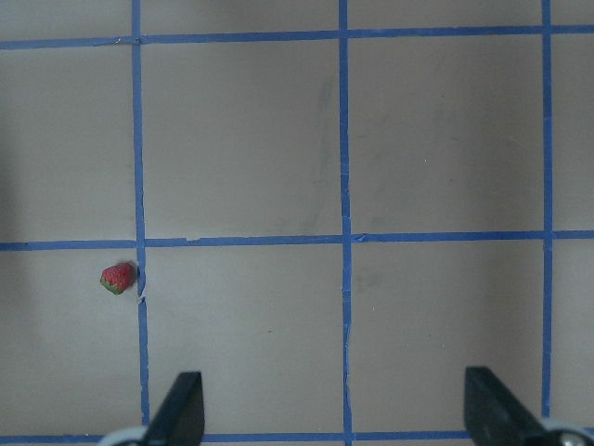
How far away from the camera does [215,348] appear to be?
0.517 m

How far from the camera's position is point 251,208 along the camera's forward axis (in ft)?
1.671

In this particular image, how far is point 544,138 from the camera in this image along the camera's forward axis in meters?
0.502

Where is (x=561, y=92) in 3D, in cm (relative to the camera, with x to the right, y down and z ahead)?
(30.7, -15.3, 49.9)

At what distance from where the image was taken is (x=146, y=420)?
52.0 cm

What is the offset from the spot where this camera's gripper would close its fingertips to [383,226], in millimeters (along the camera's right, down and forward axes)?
(89, -55, 348)

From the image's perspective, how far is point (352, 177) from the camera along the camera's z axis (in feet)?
1.662

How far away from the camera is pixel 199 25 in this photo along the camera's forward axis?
0.501 m

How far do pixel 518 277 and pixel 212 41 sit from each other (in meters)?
0.454

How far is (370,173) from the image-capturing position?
0.506 m

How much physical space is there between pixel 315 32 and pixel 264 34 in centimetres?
5.9

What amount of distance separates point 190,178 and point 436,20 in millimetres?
340

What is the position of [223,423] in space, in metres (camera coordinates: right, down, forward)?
(-0.091, 0.240, 0.520)

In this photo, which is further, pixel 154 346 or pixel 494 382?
pixel 154 346

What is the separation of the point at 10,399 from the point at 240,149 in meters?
0.413

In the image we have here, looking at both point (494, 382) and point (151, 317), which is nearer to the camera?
point (494, 382)

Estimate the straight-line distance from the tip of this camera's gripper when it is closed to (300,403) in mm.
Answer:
391

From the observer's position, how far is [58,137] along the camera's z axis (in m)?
0.508

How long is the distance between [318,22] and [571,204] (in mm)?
364

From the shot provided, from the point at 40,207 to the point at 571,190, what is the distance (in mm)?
627

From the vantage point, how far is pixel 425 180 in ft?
1.660

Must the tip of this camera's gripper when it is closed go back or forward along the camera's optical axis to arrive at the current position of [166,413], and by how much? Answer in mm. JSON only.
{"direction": "back", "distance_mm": 43}

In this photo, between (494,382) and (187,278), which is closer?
(494,382)

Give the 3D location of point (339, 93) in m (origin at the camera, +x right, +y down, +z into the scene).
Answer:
(0.048, -0.153, 0.503)

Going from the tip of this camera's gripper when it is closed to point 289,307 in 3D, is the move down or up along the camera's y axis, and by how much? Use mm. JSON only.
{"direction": "down", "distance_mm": 41}
